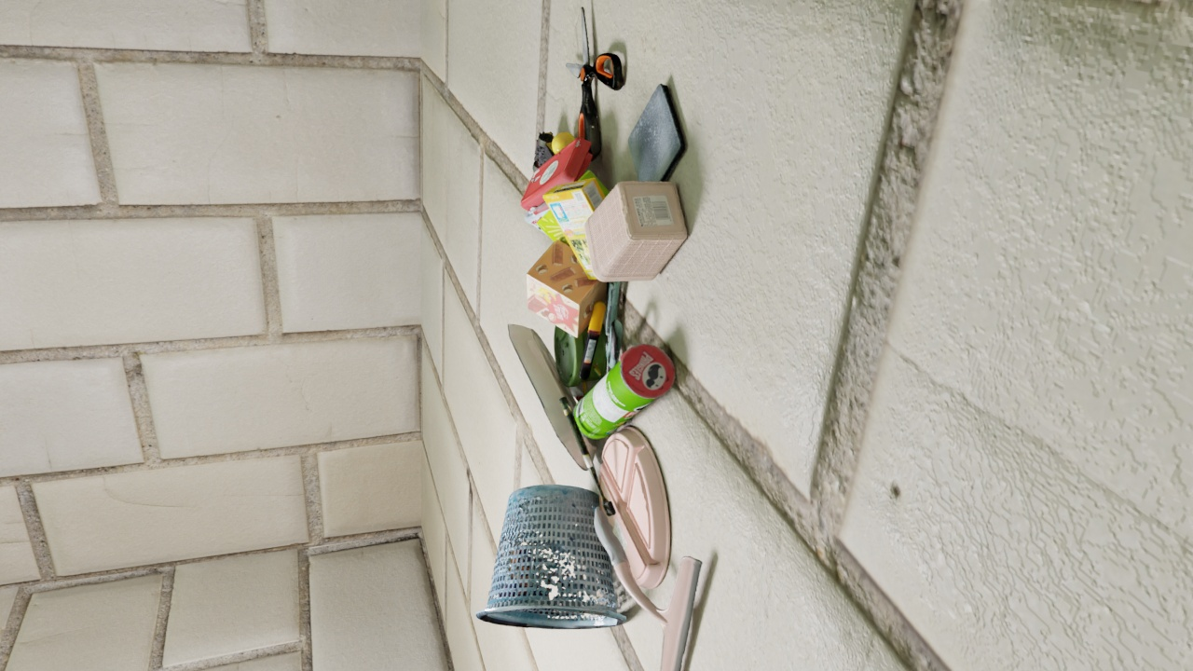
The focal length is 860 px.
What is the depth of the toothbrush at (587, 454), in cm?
123.1
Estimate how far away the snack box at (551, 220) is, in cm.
120.3
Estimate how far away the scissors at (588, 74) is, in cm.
125.8
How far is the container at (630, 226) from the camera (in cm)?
104.5
